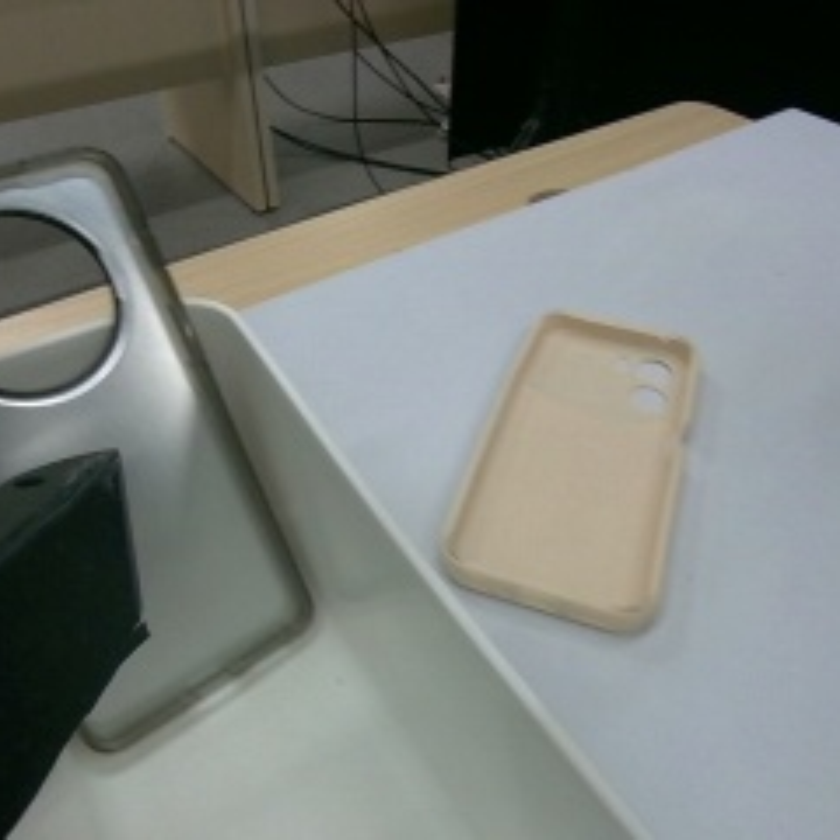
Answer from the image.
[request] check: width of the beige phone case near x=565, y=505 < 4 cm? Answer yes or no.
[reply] no
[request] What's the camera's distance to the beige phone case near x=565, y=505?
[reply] about 30.9 cm
